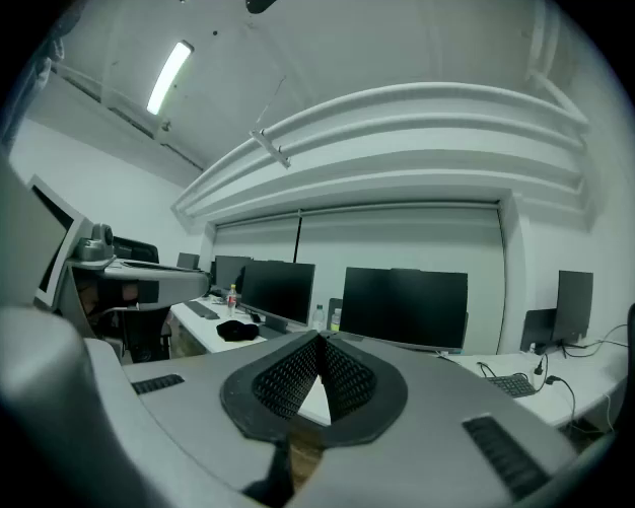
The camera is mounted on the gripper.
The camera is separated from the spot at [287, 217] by 62.3 inches.
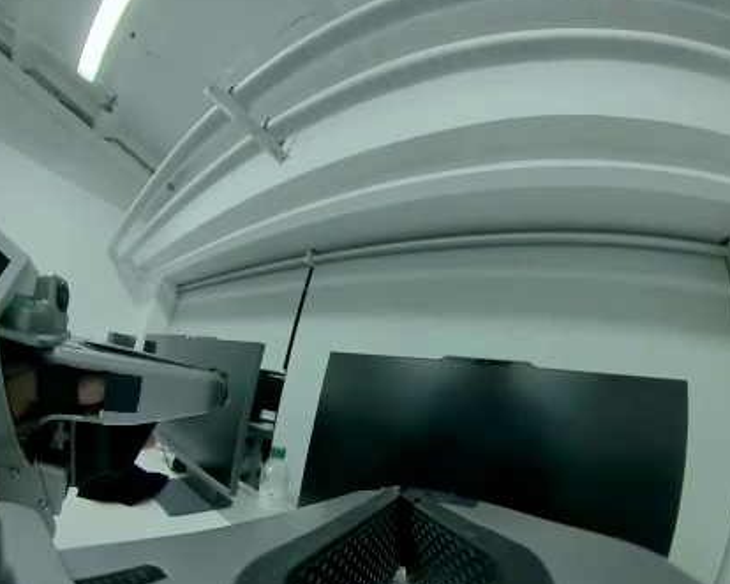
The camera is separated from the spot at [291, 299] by 53.0 inches.
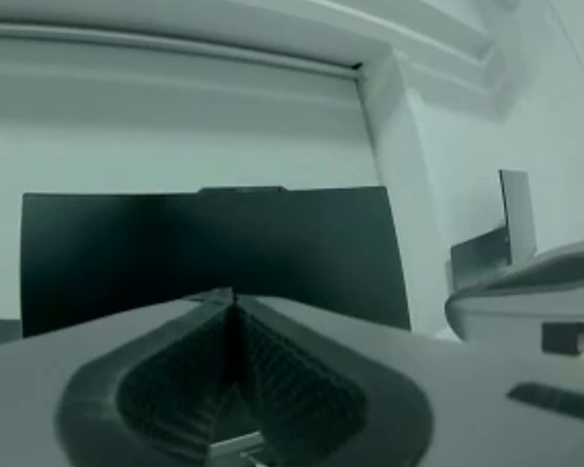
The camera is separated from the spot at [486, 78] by 66.0 inches.
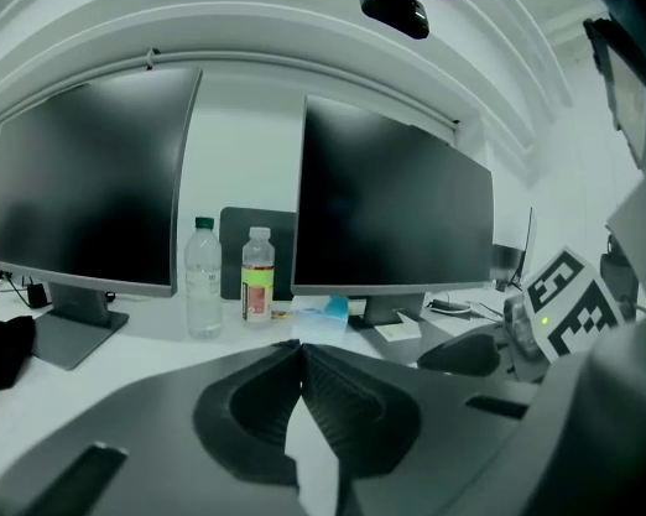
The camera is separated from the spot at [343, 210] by 10.6 inches.
